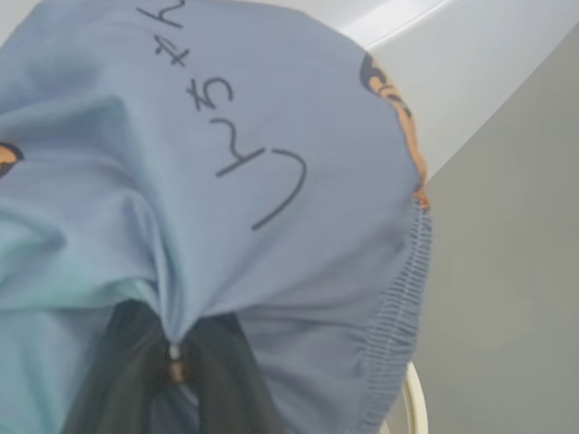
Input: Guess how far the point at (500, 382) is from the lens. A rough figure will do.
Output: Roughly 496 millimetres.
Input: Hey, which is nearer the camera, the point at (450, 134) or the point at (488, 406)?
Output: The point at (450, 134).
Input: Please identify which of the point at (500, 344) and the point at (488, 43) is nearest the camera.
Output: The point at (488, 43).
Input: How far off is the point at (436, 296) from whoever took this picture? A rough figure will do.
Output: Roughly 524 millimetres.
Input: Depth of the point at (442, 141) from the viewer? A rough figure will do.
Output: Roughly 369 millimetres.
